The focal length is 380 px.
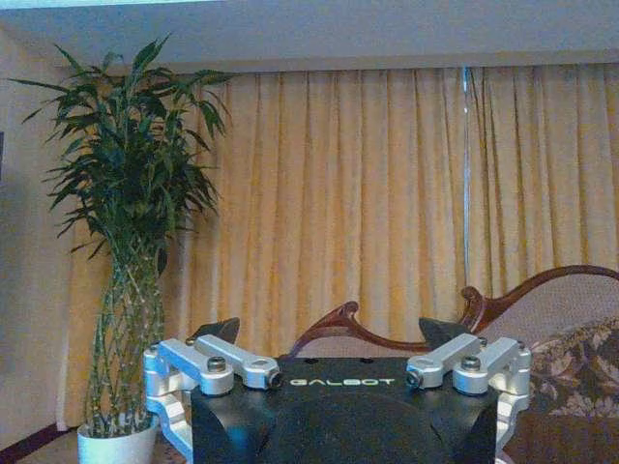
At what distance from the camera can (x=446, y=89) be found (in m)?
2.41

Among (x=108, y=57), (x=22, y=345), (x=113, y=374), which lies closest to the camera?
(x=108, y=57)

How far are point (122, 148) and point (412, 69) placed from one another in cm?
181.3

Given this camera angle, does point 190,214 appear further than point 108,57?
Yes

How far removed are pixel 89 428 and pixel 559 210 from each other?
2.76m

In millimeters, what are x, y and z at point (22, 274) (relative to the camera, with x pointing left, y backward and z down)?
(1614, -2108, 208)

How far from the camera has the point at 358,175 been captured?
2.40 metres

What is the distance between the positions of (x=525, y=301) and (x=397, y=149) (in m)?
1.16

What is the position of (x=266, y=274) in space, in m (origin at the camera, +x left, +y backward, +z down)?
(0.283, -2.394, 0.234)

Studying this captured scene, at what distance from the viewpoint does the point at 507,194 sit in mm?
2337

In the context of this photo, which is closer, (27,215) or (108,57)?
(108,57)

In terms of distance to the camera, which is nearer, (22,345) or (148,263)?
(148,263)

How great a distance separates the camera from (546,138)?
236.5cm

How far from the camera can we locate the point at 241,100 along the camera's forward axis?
8.271 feet

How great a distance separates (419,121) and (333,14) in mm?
878

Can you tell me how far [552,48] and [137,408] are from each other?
2.83 meters

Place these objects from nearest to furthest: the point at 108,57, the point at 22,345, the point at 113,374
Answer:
1. the point at 108,57
2. the point at 113,374
3. the point at 22,345

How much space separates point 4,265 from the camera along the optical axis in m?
2.00

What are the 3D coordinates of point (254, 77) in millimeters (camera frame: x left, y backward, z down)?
(378, -2531, -1061)

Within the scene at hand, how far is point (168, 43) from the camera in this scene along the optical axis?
2.10 m

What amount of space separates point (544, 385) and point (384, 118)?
1704 millimetres

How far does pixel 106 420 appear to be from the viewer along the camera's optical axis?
5.508ft

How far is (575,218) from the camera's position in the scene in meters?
2.30
